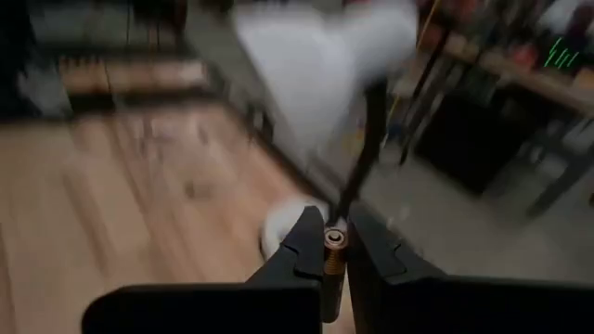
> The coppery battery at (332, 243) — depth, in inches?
About 3.6in.
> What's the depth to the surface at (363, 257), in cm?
About 7.3cm.
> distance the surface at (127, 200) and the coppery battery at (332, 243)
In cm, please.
About 41.5cm.
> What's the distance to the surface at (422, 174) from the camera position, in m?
About 2.373m.
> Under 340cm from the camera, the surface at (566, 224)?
Yes.
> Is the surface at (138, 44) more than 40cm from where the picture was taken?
Yes.
